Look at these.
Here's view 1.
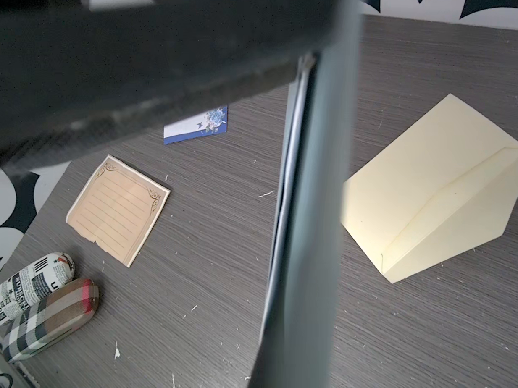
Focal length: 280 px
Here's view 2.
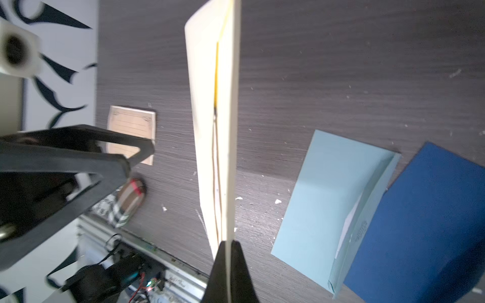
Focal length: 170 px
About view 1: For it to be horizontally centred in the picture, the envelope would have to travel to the left.
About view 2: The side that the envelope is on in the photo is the right.
